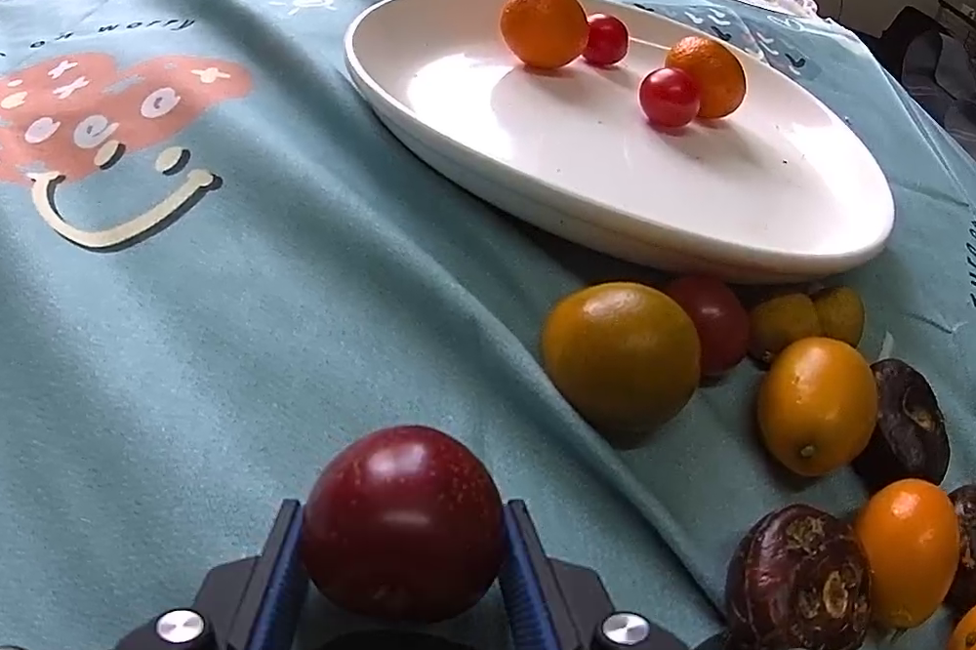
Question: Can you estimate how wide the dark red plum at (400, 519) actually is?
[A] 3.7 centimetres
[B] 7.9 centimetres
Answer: [A]

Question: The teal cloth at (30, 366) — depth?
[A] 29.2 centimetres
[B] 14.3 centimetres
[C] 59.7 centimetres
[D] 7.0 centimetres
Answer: [B]

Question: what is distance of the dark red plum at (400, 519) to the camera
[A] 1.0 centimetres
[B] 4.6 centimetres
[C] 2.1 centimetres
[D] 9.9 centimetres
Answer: [D]

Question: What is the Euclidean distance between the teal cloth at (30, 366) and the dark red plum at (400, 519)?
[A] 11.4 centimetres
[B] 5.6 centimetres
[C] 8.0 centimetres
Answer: [A]

